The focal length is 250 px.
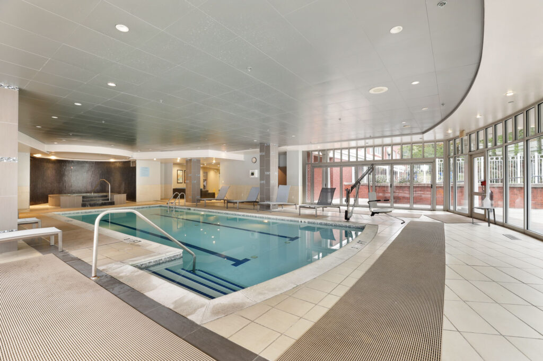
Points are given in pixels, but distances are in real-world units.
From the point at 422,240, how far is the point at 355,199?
268 cm

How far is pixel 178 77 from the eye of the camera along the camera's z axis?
4.27 meters

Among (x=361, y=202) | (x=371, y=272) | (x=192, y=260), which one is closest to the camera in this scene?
(x=371, y=272)

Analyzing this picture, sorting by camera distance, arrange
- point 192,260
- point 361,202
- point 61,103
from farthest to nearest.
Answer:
point 361,202, point 61,103, point 192,260

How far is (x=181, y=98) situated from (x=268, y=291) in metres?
4.40

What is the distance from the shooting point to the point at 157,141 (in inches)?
417

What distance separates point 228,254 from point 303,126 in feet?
15.7

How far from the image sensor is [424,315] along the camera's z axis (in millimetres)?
2133

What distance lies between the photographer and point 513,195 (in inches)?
241

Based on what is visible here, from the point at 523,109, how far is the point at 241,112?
640 cm

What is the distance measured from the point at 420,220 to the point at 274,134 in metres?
5.48

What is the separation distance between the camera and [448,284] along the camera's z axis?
2.82 m

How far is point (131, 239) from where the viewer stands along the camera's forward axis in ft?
16.4

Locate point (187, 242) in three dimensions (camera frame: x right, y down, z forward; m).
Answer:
(-1.85, 1.37, 5.57)

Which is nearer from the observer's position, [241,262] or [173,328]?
[173,328]

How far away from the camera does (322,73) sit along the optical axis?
4.11 metres

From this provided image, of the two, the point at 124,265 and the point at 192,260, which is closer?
the point at 124,265

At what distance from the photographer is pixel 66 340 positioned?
174cm

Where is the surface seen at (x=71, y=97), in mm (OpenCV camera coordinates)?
(-4128, -1717, 5215)

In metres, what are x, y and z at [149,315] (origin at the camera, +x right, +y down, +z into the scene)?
(-1.00, 1.10, 2.06)

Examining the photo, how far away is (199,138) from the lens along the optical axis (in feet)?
32.7

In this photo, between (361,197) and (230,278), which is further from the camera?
(361,197)

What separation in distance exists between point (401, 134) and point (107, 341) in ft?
31.6
